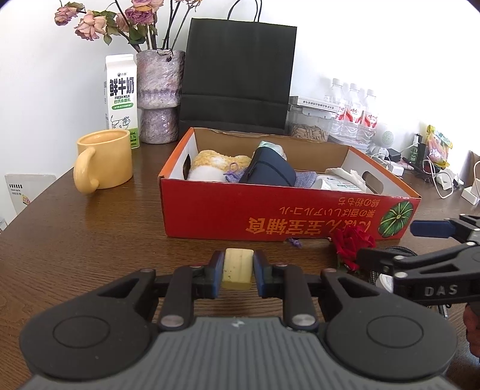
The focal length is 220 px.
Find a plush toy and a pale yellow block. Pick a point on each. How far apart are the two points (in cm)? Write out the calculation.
Plush toy: at (216, 165), depth ~ 28.8 cm
Pale yellow block: at (237, 268), depth ~ 13.2 cm
Gap in the image plane ~ 9.1 cm
Depth gap = 28.8 - 13.2 = 15.6 cm
Total distance = sqrt(gap in the image plane**2 + depth gap**2) = sqrt(9.1**2 + 15.6**2) = 18.1 cm
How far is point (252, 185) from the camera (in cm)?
20.4
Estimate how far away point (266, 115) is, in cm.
50.6
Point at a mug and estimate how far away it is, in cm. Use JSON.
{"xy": [103, 162], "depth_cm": 29.1}
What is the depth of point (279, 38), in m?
0.41
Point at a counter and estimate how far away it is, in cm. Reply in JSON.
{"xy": [75, 240], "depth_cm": 20.7}
